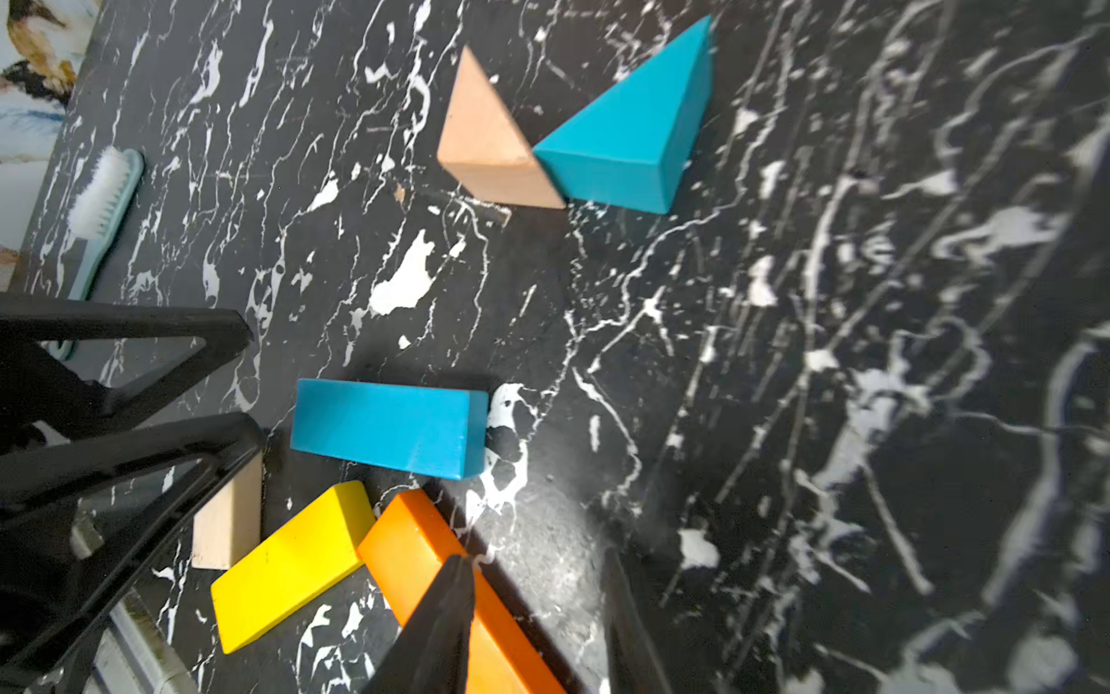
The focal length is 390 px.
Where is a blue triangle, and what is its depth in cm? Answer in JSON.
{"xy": [614, 155], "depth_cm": 11.0}
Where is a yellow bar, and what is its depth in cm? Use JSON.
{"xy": [306, 557], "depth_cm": 15.8}
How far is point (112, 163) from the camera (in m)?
0.28
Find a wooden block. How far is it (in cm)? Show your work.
Location: (487, 157)
Endpoints: (446, 169), (516, 125)
Size in the image = √((516 − 446)² + (169 − 125)²) = 83 px
True size ≈ 2.9 cm
Distance = focal length × true size / size in the image = 390 × 2.9 / 83 = 13.6 cm
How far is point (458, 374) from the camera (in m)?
0.16
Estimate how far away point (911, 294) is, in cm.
10.3
